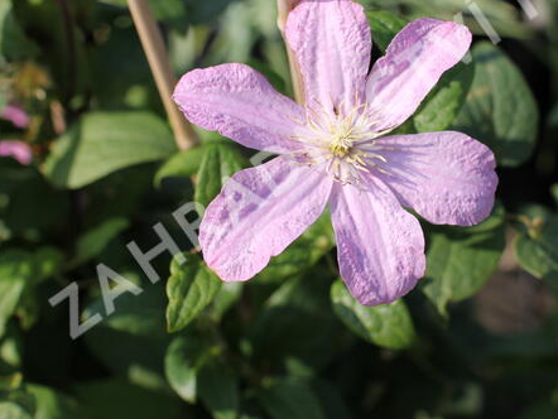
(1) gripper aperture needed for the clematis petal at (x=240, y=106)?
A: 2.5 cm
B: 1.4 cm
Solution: A
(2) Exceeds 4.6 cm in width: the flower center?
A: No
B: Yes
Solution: A
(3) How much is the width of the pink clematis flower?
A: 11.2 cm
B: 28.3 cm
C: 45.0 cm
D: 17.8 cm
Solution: A
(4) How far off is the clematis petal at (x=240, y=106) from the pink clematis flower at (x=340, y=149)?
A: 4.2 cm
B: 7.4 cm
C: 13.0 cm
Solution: A
